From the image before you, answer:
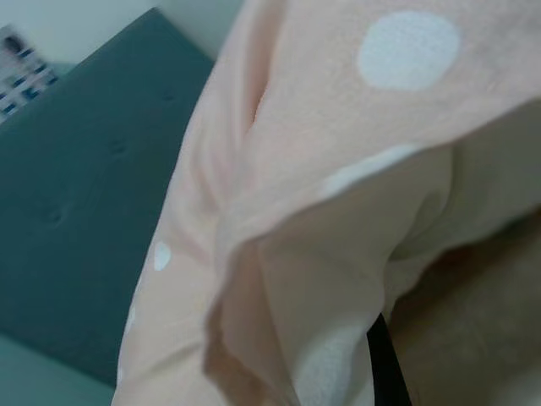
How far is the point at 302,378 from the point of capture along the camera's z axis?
6.8 cm

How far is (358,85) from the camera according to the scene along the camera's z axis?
67 millimetres

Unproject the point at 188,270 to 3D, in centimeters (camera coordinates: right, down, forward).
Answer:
(-2.8, 2.4, 11.6)

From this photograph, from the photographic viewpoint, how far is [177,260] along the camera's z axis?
11.9 cm

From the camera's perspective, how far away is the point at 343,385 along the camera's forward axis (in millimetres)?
67

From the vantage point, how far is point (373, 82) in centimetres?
6.6

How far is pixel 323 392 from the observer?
0.218 feet

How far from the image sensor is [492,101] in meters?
0.063

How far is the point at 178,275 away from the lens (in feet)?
0.383

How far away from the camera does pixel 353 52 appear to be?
0.067 meters
